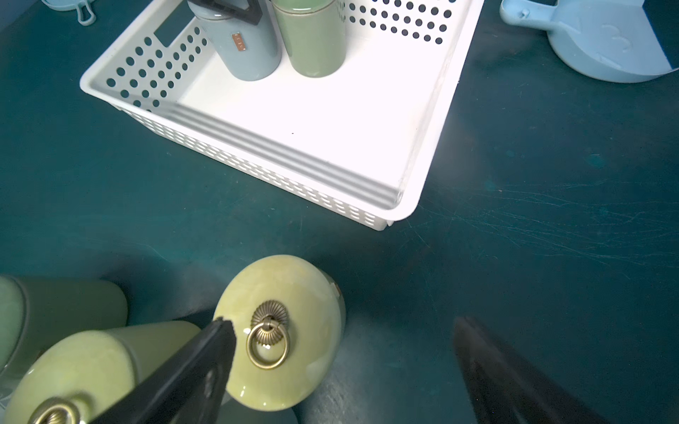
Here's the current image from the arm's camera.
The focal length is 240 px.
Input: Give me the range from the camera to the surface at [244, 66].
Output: 30.4 centimetres
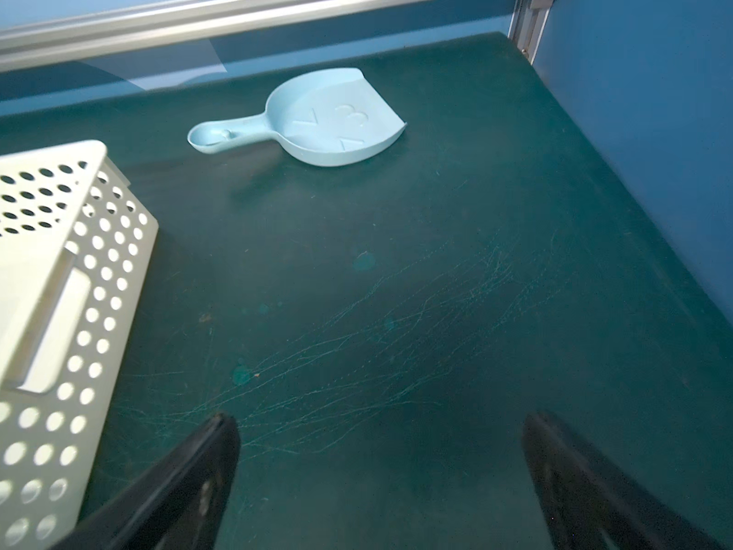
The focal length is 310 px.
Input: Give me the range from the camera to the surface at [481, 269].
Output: 25.0 centimetres
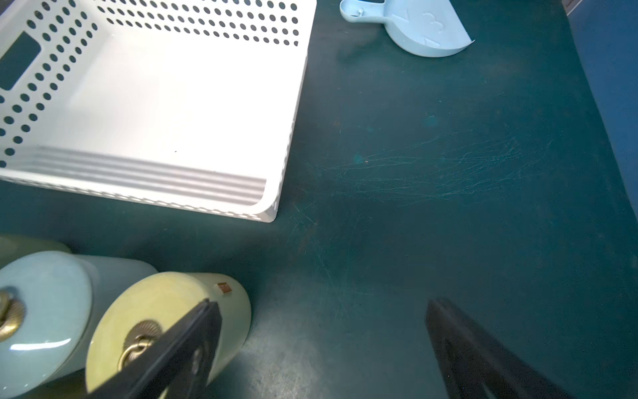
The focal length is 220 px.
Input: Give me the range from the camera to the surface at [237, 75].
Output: 33.1 centimetres
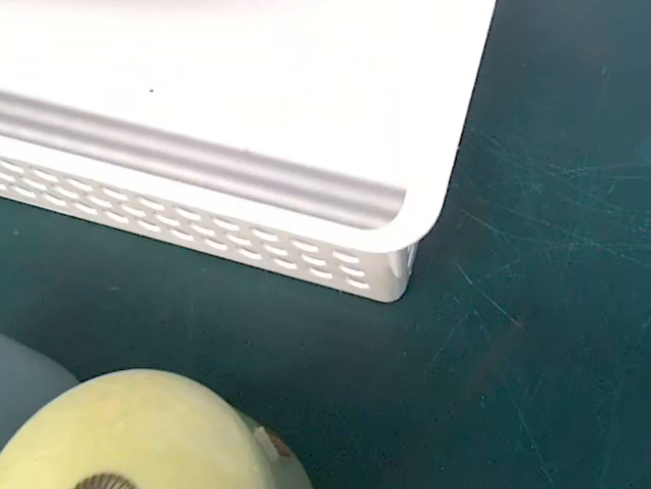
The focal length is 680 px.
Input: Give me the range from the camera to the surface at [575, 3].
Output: 32.5 centimetres
